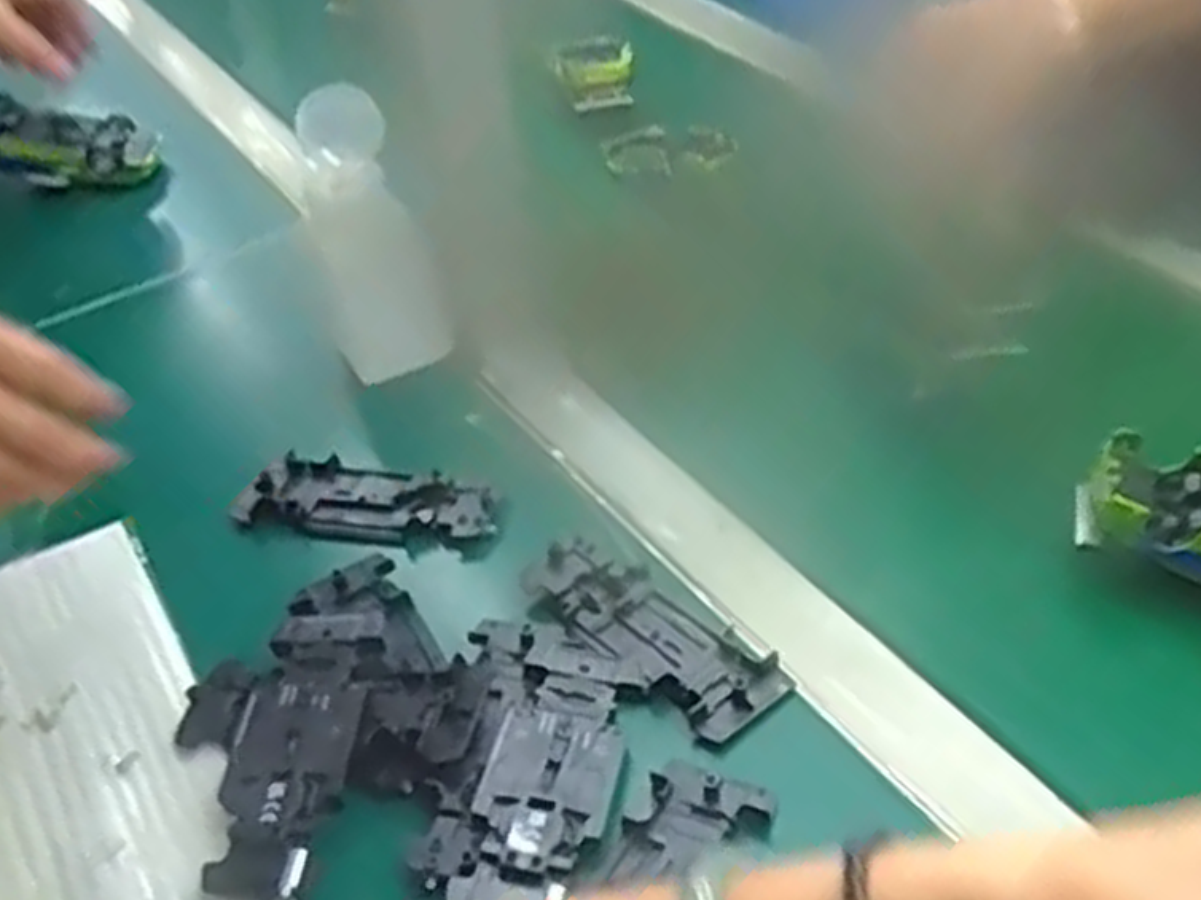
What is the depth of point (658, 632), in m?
0.520
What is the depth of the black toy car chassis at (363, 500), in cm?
60.0
